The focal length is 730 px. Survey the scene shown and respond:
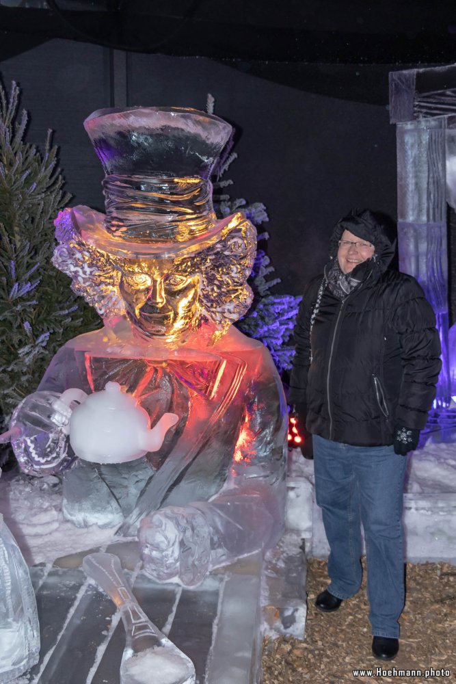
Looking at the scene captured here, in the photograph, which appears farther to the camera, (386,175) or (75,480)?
(386,175)

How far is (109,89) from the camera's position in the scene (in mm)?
4996

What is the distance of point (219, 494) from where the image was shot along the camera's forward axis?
248 cm

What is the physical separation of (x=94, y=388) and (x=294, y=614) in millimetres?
1036

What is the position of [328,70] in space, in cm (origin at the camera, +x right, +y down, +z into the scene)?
(71, -192, 516)

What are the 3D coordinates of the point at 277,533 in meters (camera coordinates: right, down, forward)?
(0.17, 0.66, 2.50)

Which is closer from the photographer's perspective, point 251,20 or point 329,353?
point 329,353

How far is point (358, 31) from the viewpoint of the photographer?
15.5 ft

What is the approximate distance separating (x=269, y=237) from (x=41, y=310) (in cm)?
196

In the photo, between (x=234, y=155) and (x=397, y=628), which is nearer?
(x=397, y=628)

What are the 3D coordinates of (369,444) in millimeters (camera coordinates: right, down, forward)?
(523, 378, 2693)

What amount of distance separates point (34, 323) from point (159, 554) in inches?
94.9

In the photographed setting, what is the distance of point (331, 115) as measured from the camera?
5.20m

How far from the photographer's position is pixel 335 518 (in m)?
3.00

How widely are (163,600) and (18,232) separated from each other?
2.59 metres

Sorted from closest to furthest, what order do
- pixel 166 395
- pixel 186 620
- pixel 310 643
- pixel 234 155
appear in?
pixel 186 620 → pixel 166 395 → pixel 310 643 → pixel 234 155

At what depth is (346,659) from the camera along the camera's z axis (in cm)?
295

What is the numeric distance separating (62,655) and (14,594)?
0.73 feet

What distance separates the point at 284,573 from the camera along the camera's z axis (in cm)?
263

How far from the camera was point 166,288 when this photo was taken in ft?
7.73

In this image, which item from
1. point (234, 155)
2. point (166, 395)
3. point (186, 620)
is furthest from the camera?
point (234, 155)

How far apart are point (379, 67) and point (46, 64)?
231cm

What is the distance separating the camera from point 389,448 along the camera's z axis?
107 inches
